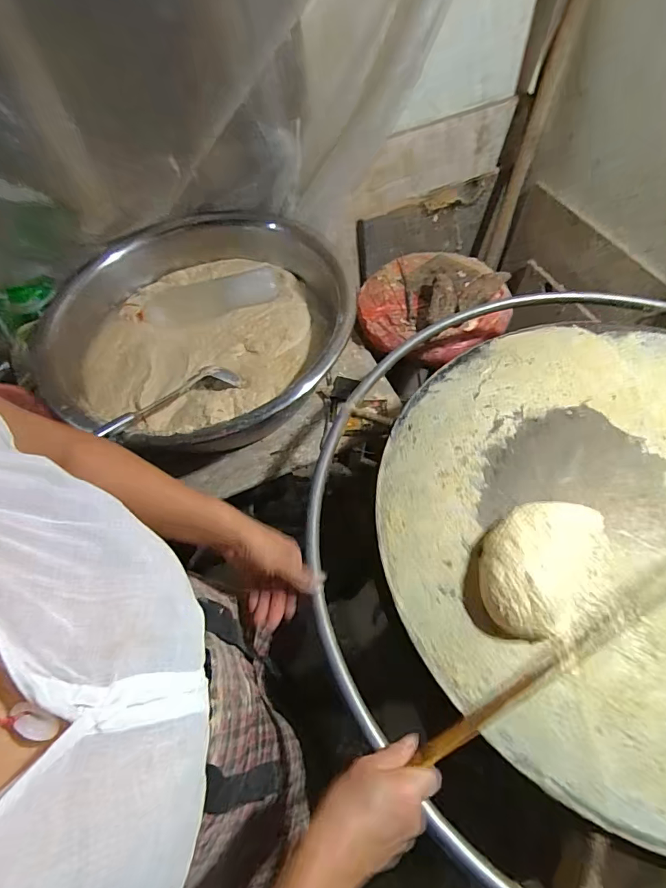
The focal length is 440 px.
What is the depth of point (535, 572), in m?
0.461
